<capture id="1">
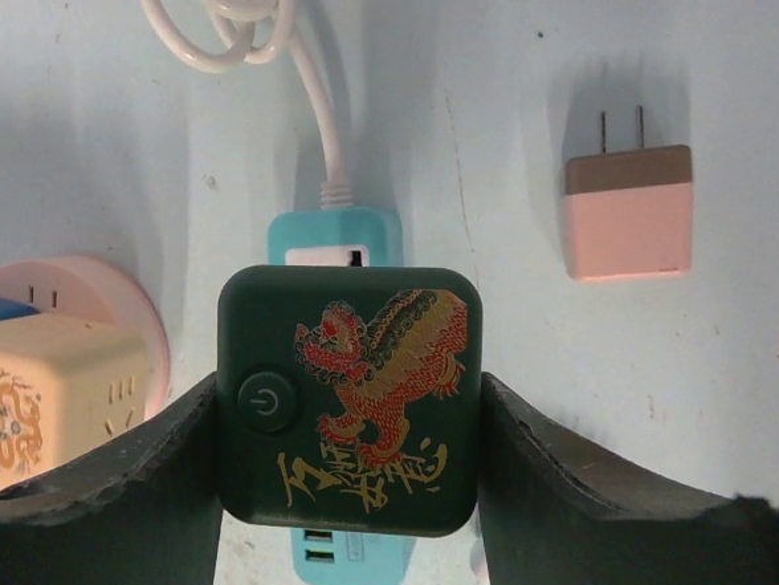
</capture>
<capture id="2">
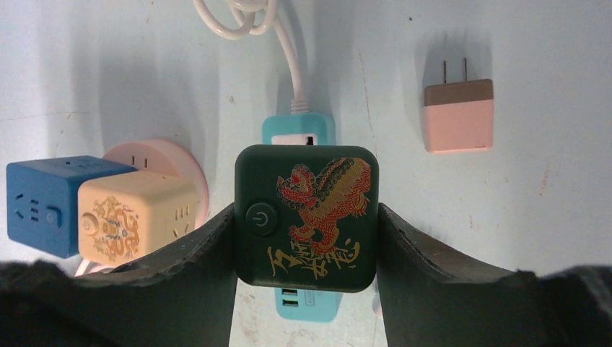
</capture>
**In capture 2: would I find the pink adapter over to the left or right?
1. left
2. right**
1. left

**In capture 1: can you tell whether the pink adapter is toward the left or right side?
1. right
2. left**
2. left

